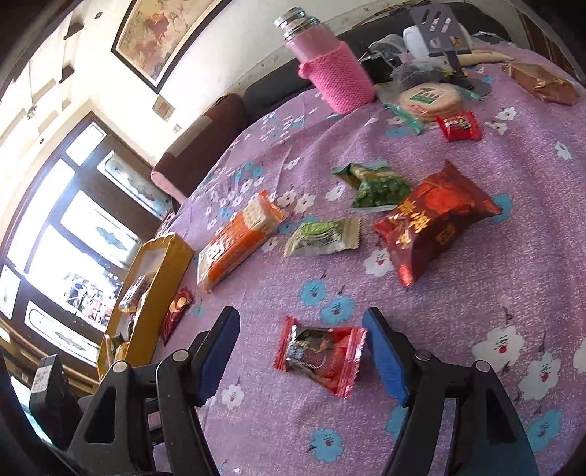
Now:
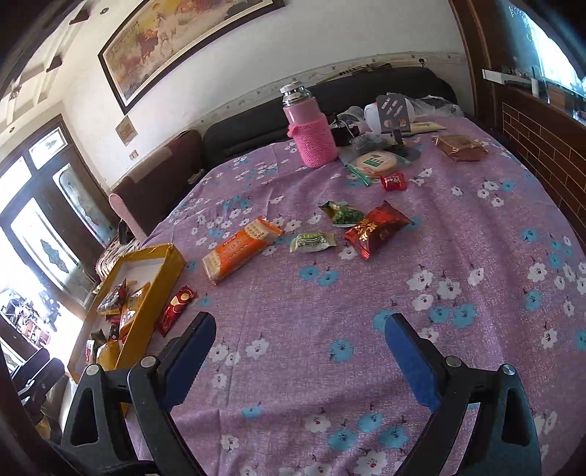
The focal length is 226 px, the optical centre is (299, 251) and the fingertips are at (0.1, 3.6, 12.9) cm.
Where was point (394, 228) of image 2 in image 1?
[464, 221]
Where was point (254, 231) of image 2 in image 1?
[251, 216]
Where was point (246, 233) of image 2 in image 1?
[242, 219]
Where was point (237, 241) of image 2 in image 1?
[231, 232]
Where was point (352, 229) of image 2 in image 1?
[385, 220]
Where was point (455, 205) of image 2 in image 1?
[565, 180]
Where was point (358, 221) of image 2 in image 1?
[399, 202]
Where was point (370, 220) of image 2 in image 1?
[418, 206]
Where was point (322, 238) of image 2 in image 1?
[335, 233]
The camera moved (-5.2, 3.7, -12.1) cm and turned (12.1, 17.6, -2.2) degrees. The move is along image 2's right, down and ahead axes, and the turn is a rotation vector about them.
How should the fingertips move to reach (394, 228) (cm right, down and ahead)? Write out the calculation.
In image 1: (464, 221)
Lens distortion: noticeable, but triangulation still works here
Corrected for the turn = (464, 221) rotated by (-12.1, -17.6, 2.2) degrees = (374, 274)
Shift in y = 274 - 228 = 46 px
Pixels from centre = 274 - 251 = 23 px
Depth = (focal length · move down - pixels from centre · move ahead) / shift = (226 · 3.7 - 23 · (-12.1)) / 46 = (836.2 - (-278.3)) / 46 = 1114.5 / 46 = 24.2 cm
Right of the camera ≈ 10.9 cm
Down from the camera ≈ -2.7 cm
From the fingertips = (right, down, depth) - fingertips = (10.9, -2.7, 24.2) - (0.1, 3.6, 12.9) = (10.8, -6.3, 11.3) cm
Between the fingers? no
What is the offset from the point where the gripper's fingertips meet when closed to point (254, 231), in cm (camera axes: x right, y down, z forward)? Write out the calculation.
In image 1: (251, 216)
Lens distortion: small
Corrected for the turn = (251, 216) rotated by (-12.1, -17.6, 2.2) degrees = (172, 260)
Shift in x = 172 - 254 = -82 px
Pixels from centre = 172 - 299 = -127 px
Depth = (focal length · move right - pixels from centre · move ahead) / shift = (226 · (-5.2) - (-127) · (-12.1)) / (-82) = (-1175.2 - 1536.7) / (-82) = -2711.9 / (-82) = 33.1 cm
Right of the camera = (x - centre x) · depth / focal length = (254 - 299) · 33.1 / 226 = -6.6 cm
Down from the camera = (y - centre y) · depth / focal length = (231 - 251) · 33.1 / 226 = -2.9 cm
From the fingertips = (right, down, depth) - fingertips = (-6.6, -2.9, 33.1) - (0.1, 3.6, 12.9) = (-6.7, -6.5, 20.2) cm
Between the fingers? no
